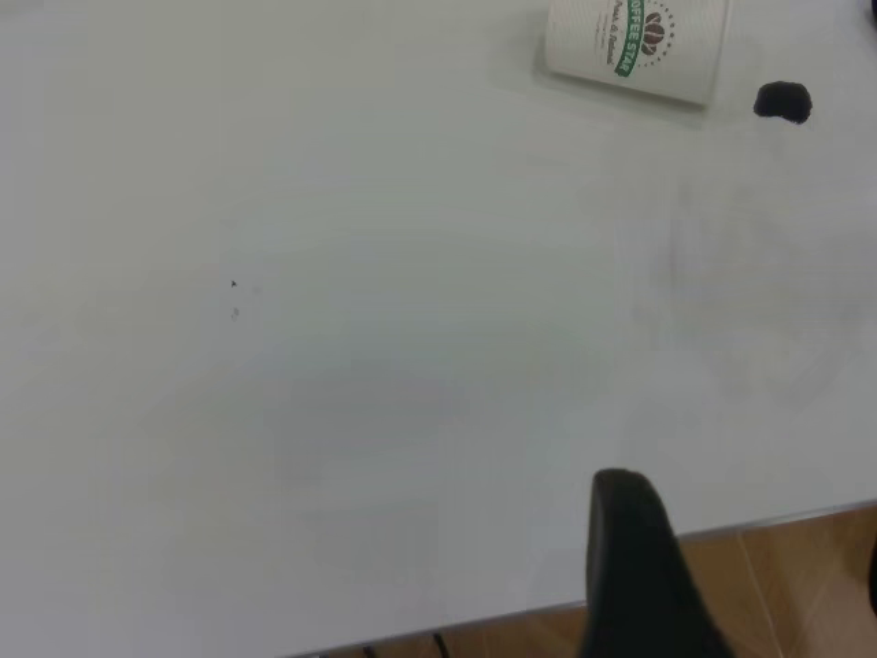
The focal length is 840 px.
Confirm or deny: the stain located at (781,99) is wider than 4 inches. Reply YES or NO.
NO
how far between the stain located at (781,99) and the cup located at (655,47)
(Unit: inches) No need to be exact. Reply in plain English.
My estimate is 5 inches.
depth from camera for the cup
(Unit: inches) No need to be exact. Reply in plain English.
The cup sits about 22 inches away.
